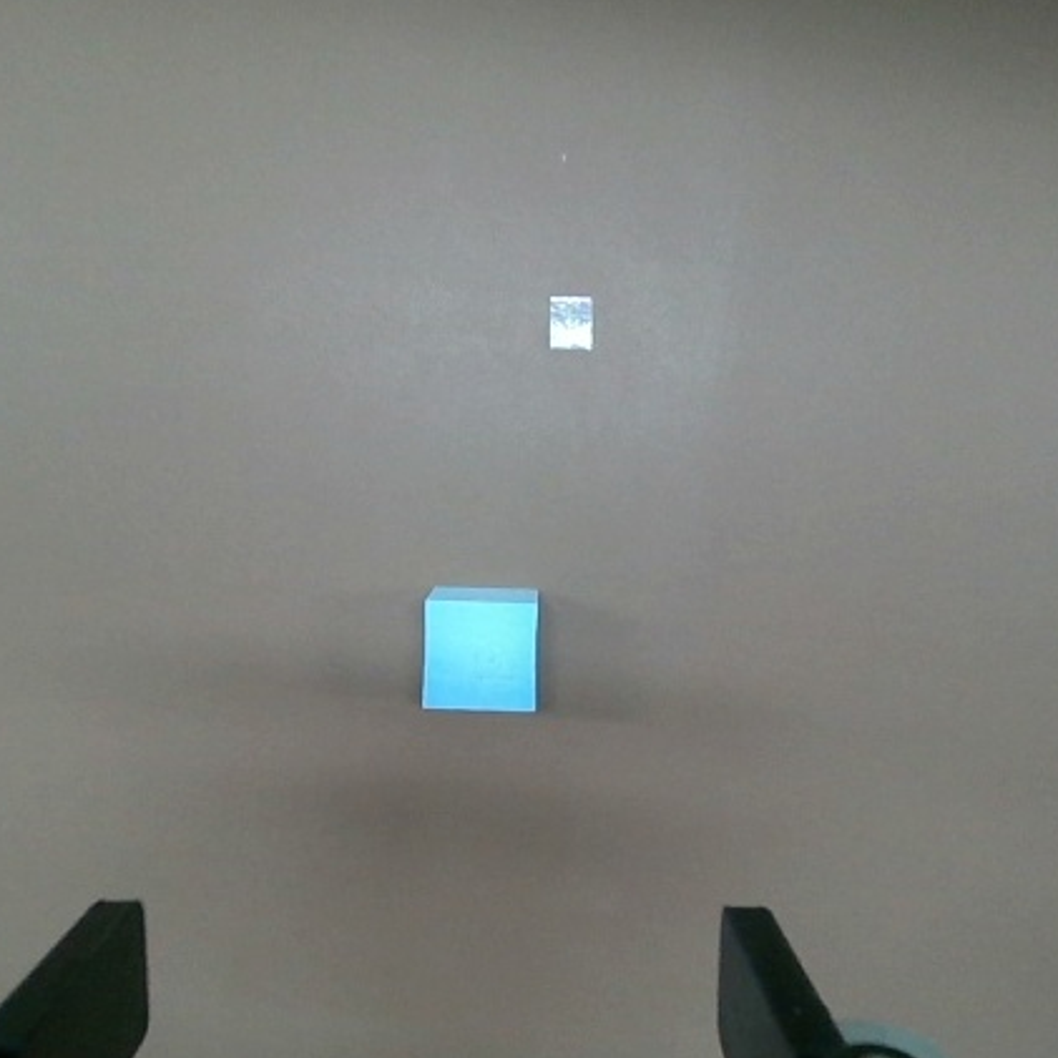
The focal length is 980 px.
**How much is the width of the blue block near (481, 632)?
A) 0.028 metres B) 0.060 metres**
B) 0.060 metres

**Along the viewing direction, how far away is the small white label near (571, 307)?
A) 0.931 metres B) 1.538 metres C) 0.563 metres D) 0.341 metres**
C) 0.563 metres

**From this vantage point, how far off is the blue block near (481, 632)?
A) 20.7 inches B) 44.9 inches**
A) 20.7 inches

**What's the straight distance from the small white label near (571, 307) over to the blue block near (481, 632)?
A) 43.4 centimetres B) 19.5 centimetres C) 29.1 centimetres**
B) 19.5 centimetres

